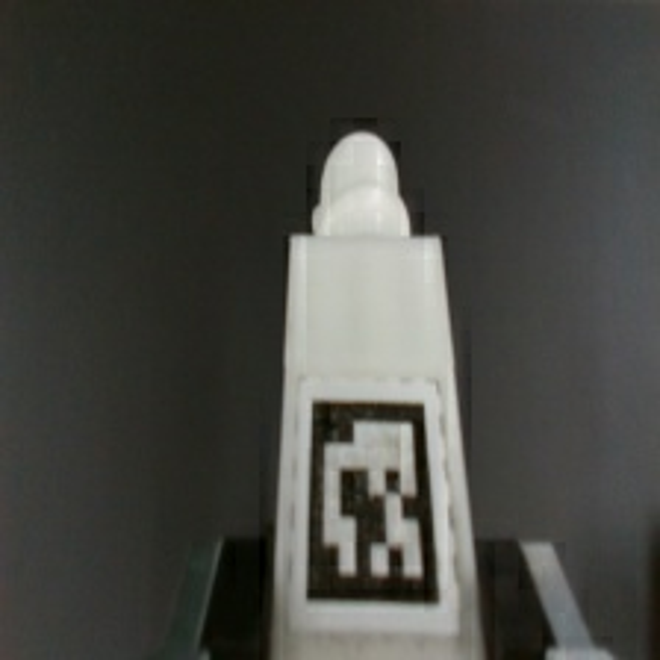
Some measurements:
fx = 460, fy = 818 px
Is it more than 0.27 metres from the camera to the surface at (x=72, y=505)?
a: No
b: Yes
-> a
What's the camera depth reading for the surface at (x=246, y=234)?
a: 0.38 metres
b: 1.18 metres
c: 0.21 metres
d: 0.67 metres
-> c
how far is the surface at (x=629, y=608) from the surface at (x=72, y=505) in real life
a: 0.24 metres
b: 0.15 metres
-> a
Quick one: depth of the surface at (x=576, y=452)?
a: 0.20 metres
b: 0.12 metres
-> a
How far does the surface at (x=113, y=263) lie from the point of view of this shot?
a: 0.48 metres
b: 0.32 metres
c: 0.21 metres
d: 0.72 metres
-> c
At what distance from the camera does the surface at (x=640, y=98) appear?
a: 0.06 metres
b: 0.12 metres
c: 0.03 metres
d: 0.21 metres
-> d
